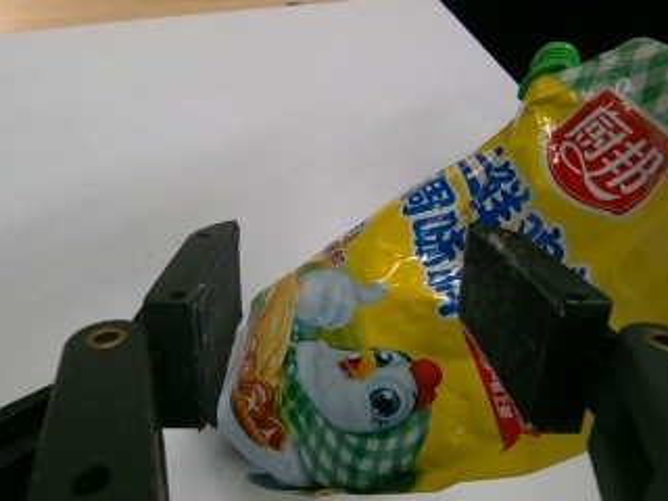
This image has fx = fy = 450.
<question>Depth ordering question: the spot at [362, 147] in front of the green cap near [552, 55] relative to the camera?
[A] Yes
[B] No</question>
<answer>[B] No</answer>
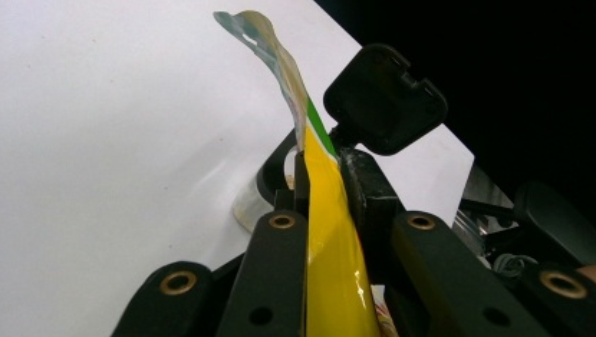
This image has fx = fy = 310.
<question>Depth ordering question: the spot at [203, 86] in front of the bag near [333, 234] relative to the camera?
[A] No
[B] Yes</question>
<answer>[A] No</answer>
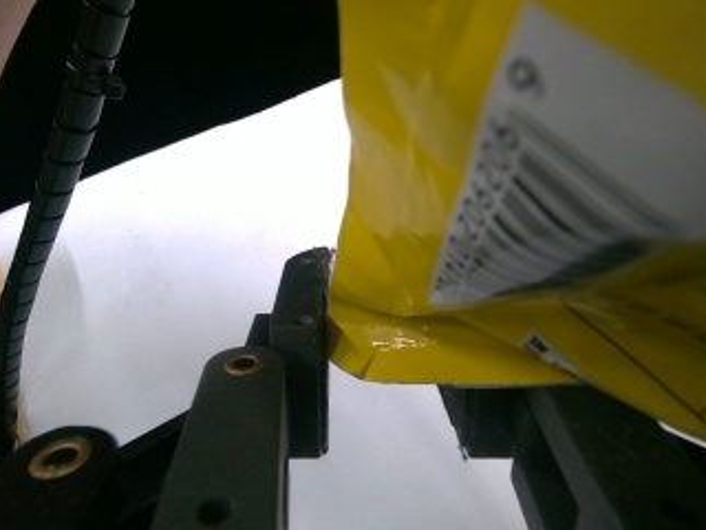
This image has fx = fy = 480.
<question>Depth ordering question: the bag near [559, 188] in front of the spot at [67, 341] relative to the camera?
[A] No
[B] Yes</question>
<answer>[B] Yes</answer>
